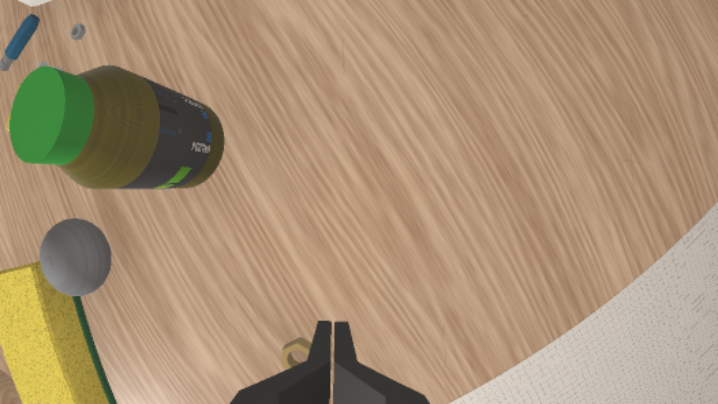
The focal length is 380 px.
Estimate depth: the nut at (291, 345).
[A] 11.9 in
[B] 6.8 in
B

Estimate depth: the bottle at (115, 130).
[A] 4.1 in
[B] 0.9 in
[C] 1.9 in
A

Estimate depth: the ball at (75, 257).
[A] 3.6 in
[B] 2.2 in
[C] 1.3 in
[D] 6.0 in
D

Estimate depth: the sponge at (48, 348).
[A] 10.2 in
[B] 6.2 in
B

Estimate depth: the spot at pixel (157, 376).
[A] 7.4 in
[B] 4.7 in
A

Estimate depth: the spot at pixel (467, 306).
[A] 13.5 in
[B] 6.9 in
B

